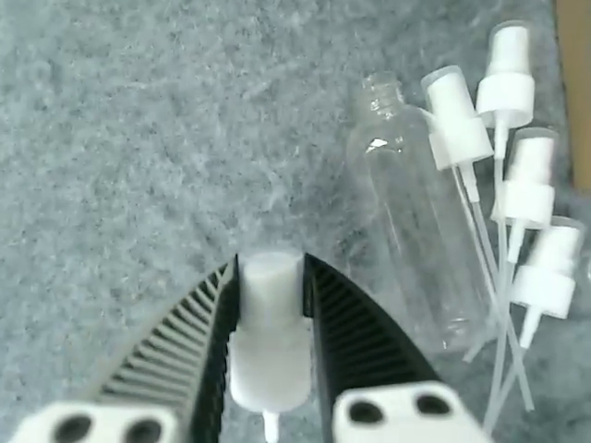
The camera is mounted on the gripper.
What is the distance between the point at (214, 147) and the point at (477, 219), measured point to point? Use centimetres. about 13.4 cm
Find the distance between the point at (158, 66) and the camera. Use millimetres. about 225 mm
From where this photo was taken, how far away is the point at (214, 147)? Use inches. about 8.5 in
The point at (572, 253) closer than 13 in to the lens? yep
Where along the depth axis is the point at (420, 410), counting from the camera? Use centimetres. about 7.7 cm
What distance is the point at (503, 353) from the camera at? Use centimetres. about 18.9 cm
